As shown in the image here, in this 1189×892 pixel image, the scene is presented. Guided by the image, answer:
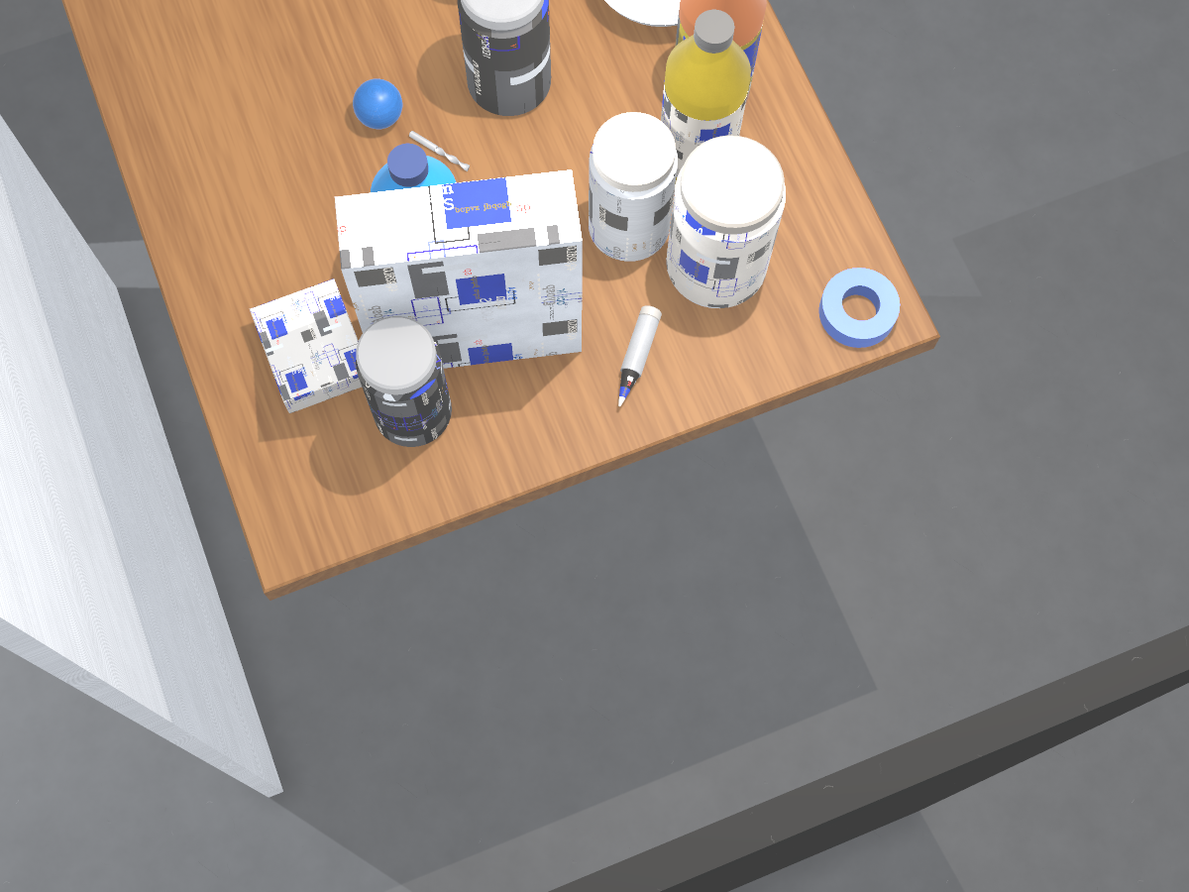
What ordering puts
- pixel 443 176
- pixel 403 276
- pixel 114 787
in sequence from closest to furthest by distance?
1. pixel 403 276
2. pixel 443 176
3. pixel 114 787

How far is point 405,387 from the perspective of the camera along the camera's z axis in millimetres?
1141

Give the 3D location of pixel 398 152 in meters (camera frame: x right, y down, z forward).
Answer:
(-0.148, -0.222, 1.166)

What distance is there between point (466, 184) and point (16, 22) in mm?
1553

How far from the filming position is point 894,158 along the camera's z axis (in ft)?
7.55

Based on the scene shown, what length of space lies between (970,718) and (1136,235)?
167.4 cm

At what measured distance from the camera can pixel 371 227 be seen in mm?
1097

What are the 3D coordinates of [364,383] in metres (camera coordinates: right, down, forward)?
(-0.173, -0.047, 1.160)

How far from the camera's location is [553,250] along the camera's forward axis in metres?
1.10

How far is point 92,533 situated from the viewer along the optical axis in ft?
4.63

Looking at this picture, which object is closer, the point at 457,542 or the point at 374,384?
the point at 374,384

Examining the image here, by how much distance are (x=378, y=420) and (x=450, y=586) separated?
0.88m

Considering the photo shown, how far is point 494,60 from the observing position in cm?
127.6

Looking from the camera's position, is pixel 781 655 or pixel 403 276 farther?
pixel 781 655

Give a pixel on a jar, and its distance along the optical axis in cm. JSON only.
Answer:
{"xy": [403, 381], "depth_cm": 114.1}

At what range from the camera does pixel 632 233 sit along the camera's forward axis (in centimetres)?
126.3

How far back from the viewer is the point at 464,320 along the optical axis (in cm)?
119.9

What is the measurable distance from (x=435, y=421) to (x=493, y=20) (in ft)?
1.06
